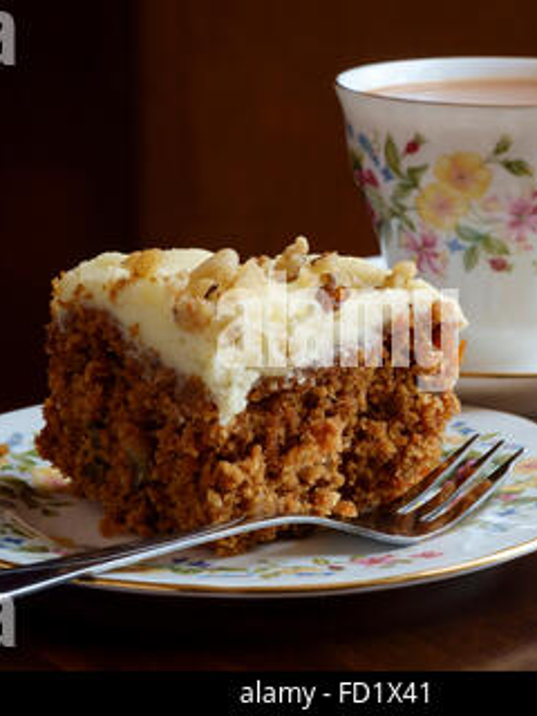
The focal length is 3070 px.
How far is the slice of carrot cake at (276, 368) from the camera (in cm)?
67.0
